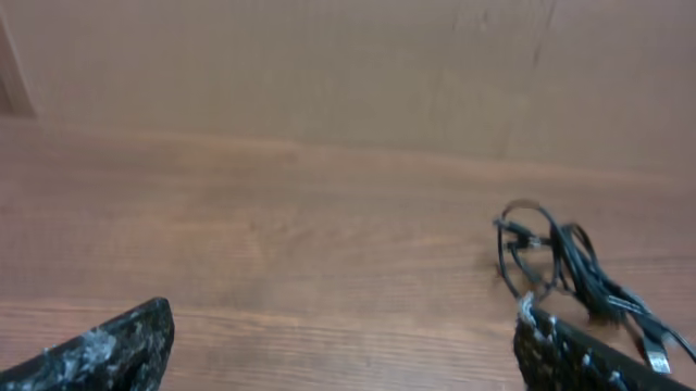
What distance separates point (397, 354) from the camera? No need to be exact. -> 28 cm
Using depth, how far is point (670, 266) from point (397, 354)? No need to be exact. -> 36 cm
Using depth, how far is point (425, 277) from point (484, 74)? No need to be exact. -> 38 cm
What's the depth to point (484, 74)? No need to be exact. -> 57 cm
